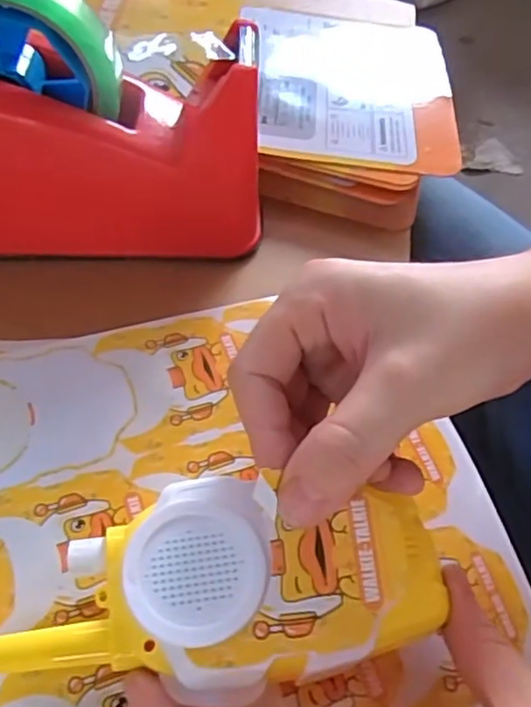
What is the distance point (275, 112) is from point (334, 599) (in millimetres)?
272

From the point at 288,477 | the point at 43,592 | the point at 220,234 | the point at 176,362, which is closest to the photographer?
the point at 288,477

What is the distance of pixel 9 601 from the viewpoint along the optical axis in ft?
0.70

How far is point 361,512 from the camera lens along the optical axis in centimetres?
20.1

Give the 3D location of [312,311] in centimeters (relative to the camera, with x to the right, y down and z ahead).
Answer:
(1.5, -1.4, 20.9)

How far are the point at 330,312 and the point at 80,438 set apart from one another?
11.6 cm

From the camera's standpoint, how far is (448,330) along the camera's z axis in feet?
0.66

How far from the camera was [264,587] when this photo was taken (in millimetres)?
197

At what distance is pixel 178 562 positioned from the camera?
202mm

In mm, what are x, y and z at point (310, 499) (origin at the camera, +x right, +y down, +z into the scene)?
(13, 43, 193)

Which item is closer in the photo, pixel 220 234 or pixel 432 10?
pixel 220 234

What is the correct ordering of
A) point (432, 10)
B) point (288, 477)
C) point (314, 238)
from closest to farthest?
point (288, 477)
point (314, 238)
point (432, 10)

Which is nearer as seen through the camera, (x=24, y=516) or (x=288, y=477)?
(x=288, y=477)

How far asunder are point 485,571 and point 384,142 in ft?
0.74

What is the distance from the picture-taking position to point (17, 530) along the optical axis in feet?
0.75

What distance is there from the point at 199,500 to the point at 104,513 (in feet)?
0.16

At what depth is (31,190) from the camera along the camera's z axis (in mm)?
282

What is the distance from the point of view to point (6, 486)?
0.24 m

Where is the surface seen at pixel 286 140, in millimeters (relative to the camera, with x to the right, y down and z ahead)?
(11, -119, 350)

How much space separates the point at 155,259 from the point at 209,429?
101mm

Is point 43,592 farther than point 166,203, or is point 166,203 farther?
point 166,203

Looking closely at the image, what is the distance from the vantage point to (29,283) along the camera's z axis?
0.30 m

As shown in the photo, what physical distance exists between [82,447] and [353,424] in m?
0.12
